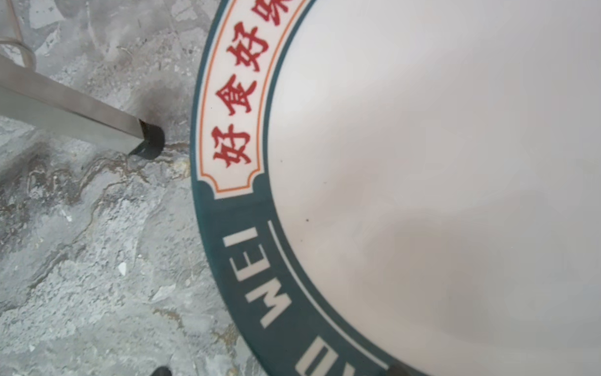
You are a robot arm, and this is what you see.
1. Along the viewing direction, how far away is the surface at 102,63? Tell me briefly.
Somewhere near 0.17 metres.
2. How far away does the surface at 91,72 sit from the point where this was shot? Tell me briefly.
Looks like 0.17 metres.
3. Depth of the surface at 484,93 from the viewer? Answer in a sentence.
It's 0.11 metres away.
4. How far does the surface at 452,280 lie from the point of view of this shot? Tell me briefly.
0.11 metres.
5. depth of the surface at 288,190
Tell me briefly.
Roughly 0.12 metres.
